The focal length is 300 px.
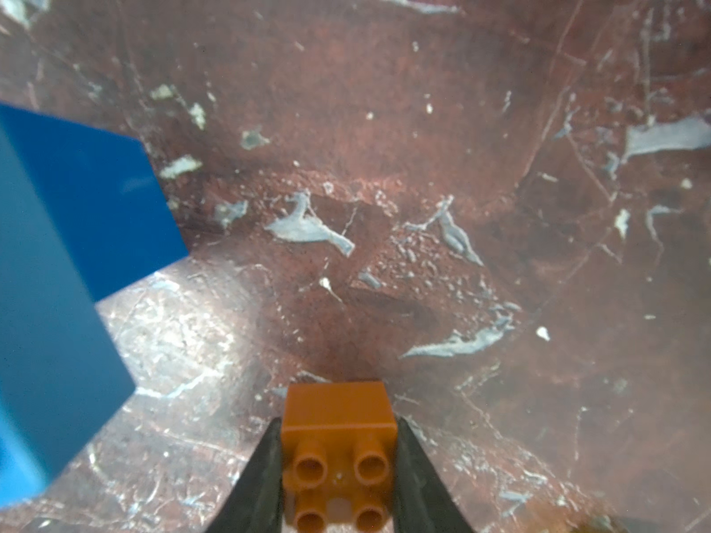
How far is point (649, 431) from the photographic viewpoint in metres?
0.121

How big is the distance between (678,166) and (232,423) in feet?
0.528

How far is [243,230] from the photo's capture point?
0.280 ft

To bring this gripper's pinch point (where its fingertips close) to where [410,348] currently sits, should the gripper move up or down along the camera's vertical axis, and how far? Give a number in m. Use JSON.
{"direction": "up", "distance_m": 0.024}

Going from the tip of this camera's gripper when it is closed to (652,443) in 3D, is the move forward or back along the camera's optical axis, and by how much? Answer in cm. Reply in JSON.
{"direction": "forward", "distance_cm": 2.6}

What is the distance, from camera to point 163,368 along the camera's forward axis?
91mm

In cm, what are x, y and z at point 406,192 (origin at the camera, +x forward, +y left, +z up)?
(8.9, -1.5, 2.1)

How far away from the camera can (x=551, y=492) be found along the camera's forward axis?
12.2 cm

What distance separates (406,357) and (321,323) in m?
0.031

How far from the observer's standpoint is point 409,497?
7.2cm

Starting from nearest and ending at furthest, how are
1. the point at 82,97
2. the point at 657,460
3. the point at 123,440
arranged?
the point at 82,97 → the point at 123,440 → the point at 657,460

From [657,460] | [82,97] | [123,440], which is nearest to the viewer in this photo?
[82,97]

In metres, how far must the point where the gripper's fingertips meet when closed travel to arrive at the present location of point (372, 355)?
0.025

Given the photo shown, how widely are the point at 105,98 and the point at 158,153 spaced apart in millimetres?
17

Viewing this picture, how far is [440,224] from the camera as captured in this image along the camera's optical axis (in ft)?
0.304

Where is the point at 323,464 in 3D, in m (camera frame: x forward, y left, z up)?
(0.077, 0.008, -0.047)

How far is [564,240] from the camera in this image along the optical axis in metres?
0.099

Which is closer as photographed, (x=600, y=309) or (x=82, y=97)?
(x=82, y=97)

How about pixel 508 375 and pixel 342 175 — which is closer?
pixel 342 175

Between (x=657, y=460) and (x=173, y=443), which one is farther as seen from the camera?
(x=657, y=460)

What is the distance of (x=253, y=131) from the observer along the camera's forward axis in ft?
0.263

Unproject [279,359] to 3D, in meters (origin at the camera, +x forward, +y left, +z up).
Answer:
(0.096, 0.025, -0.028)

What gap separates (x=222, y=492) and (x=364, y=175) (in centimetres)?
11.2

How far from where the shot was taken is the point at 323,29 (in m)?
0.077

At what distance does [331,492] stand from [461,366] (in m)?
0.054

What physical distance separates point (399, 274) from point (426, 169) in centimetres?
3.0

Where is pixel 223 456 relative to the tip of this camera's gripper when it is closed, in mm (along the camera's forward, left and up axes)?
(5, 40, -12)
